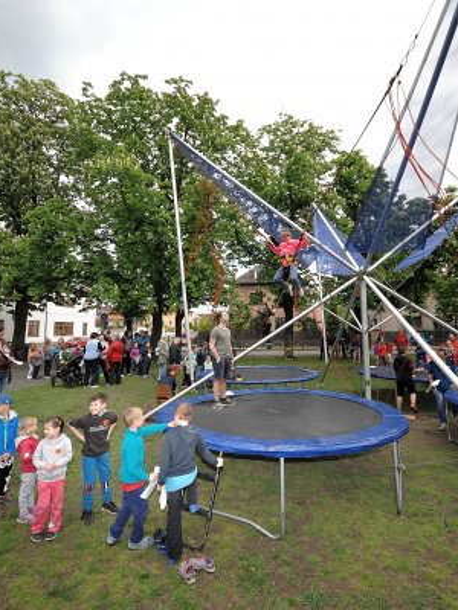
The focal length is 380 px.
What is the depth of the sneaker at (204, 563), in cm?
320.3
